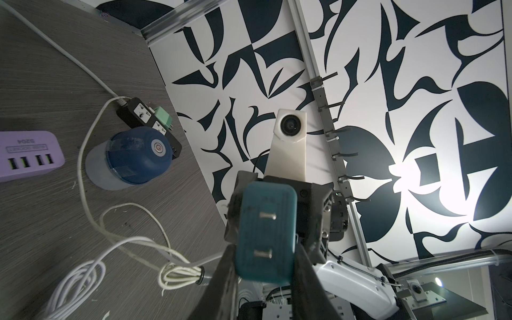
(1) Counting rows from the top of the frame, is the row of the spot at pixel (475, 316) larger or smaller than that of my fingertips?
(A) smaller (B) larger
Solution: (B)
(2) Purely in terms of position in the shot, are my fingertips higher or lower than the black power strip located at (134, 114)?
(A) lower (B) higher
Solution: (A)
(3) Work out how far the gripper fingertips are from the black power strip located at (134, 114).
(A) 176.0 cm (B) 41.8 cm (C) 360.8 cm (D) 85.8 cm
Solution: (B)
